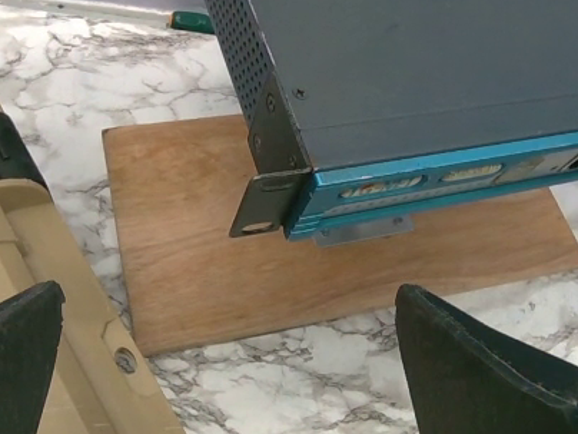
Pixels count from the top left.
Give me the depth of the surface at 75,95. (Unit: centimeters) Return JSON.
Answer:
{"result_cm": 55.2}
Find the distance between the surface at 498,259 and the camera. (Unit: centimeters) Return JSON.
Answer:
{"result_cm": 55.0}
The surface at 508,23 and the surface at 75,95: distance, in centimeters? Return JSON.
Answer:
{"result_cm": 44.4}
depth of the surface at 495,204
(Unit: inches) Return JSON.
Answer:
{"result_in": 22.8}
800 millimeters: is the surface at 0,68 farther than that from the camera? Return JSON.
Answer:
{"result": false}
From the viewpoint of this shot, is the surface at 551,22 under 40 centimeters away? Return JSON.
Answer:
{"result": true}
